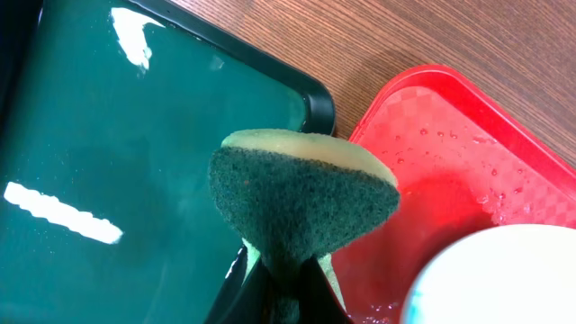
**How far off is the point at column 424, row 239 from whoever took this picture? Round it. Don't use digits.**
Twenty-six centimetres.

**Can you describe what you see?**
Your dark gripper is holding a sponge-like item with a dark green face and a pale edge above a dark green tray and a wet red tray, which has a white round object on it, on a brown wood-grain table.

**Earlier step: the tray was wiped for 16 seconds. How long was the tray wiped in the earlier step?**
It was wiped for 16 seconds.

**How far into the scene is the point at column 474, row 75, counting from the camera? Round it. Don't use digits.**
Twenty-three centimetres.

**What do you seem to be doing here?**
Wiping or cleaning trays with a sponge.

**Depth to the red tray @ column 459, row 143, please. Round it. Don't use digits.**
Twenty-four centimetres.

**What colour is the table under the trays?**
The table is brown.

